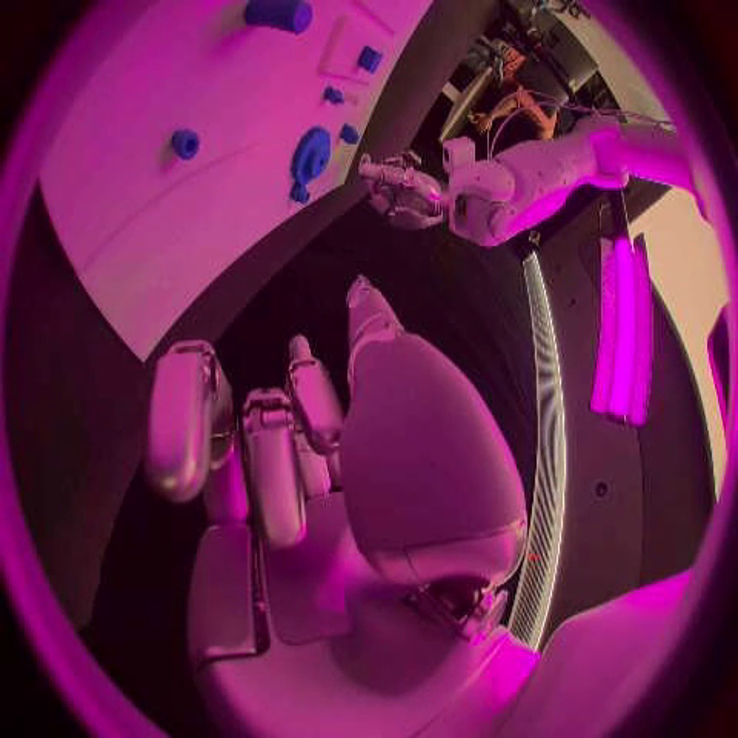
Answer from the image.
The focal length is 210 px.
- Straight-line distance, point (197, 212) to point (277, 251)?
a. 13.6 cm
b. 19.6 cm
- b. 19.6 cm
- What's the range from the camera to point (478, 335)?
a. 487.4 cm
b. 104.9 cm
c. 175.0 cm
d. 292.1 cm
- b. 104.9 cm
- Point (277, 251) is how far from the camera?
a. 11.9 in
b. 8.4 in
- a. 11.9 in
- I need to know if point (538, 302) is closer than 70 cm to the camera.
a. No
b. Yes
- a. No
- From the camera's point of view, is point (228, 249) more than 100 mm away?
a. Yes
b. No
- a. Yes
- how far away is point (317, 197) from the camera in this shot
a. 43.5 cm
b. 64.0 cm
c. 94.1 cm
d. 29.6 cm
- d. 29.6 cm
